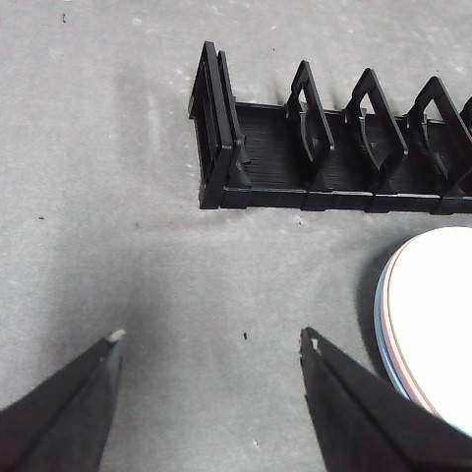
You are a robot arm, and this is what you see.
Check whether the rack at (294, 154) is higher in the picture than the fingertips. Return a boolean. True.
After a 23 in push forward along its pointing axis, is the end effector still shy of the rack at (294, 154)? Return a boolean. false
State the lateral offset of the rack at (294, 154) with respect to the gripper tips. Looks like 79 mm right.
